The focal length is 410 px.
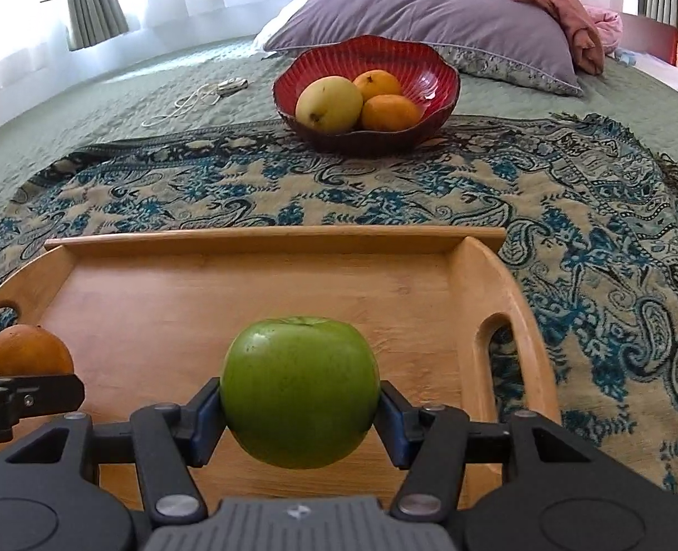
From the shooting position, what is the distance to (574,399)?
0.613 feet

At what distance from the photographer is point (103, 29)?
1214mm

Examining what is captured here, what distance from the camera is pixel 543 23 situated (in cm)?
64.1

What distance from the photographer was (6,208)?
420 mm

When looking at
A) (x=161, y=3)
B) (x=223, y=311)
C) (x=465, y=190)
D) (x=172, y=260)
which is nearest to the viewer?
(x=223, y=311)

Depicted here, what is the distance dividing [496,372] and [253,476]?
0.135 m

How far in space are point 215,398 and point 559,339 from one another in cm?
19.8

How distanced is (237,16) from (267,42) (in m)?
0.688

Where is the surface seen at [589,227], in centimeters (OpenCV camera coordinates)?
(20.3, -4.0, 29.1)

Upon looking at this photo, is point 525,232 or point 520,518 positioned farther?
point 525,232

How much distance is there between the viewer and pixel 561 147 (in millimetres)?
424

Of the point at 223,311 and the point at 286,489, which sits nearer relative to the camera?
the point at 286,489

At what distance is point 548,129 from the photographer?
0.462 meters

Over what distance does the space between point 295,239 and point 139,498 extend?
19.0cm

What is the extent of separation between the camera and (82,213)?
381mm

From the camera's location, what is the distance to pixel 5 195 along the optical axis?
19.93 inches

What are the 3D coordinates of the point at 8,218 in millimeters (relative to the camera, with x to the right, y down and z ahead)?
(-427, -79, 410)

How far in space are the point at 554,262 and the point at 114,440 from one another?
28.6 centimetres

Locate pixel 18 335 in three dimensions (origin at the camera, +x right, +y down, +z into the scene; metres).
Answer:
(-0.156, 0.029, 0.157)

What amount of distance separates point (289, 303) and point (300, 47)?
2.567 feet

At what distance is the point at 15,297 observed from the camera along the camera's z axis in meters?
0.249

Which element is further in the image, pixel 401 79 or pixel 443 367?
pixel 401 79

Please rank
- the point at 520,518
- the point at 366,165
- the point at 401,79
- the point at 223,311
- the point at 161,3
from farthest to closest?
the point at 161,3 → the point at 401,79 → the point at 366,165 → the point at 223,311 → the point at 520,518
